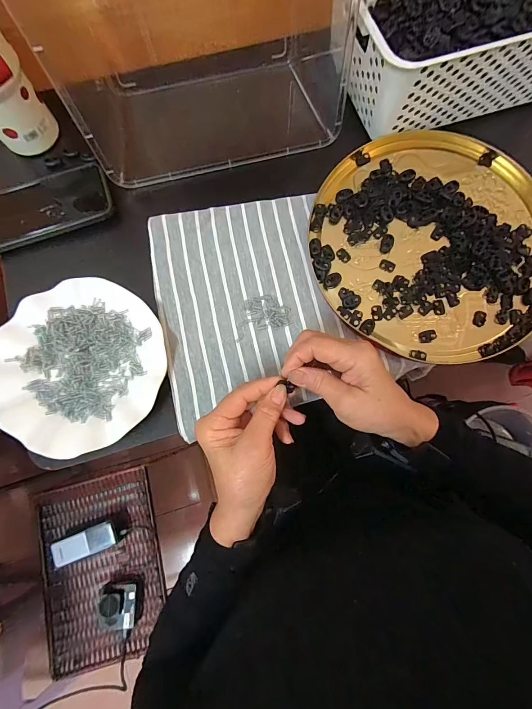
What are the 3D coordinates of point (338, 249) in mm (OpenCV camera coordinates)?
(89, -128, 399)

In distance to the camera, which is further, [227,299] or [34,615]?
[34,615]

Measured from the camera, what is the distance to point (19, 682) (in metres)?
0.771

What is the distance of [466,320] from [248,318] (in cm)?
25.6

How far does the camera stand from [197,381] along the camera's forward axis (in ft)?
1.229

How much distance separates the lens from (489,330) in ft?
1.229

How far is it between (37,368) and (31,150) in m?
0.285

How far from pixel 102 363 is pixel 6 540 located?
106.8 cm

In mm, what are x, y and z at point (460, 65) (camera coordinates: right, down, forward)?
(207, -307, 341)

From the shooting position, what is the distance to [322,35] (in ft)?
1.405

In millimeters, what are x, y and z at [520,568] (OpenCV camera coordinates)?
(249, 209, 315)

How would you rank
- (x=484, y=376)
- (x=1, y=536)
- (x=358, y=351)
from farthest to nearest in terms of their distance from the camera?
(x=484, y=376) > (x=1, y=536) > (x=358, y=351)

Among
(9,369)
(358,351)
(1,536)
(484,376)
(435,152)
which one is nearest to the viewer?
(358,351)

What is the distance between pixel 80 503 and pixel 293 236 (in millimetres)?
750

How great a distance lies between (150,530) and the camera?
29.21 inches

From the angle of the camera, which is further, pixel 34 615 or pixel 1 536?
pixel 1 536

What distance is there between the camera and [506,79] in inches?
15.06

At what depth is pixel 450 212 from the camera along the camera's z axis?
0.395 m

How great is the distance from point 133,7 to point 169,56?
64 millimetres

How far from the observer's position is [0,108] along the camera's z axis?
39.3cm

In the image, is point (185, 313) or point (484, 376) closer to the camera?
point (185, 313)

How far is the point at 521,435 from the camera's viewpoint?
0.722 metres

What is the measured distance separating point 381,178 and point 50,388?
1.522 ft
